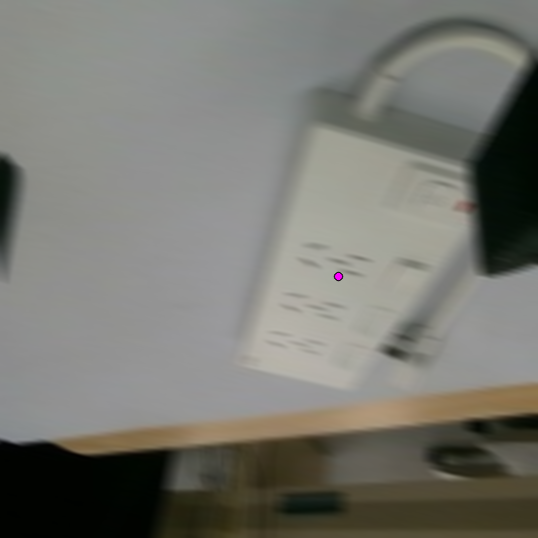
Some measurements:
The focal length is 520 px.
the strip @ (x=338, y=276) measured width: 8.6 cm
